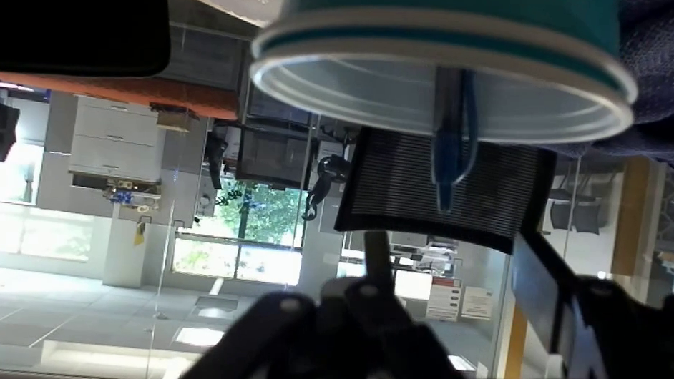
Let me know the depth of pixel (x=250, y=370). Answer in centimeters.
9.6 centimeters.

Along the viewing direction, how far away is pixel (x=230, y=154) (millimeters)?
4557 millimeters.

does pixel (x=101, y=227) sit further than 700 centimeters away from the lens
Nope.

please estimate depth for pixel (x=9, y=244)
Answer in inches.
186.1 inches.

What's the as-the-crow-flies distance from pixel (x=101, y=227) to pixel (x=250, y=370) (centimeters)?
519.7 centimeters.

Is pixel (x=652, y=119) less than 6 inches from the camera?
Nope.

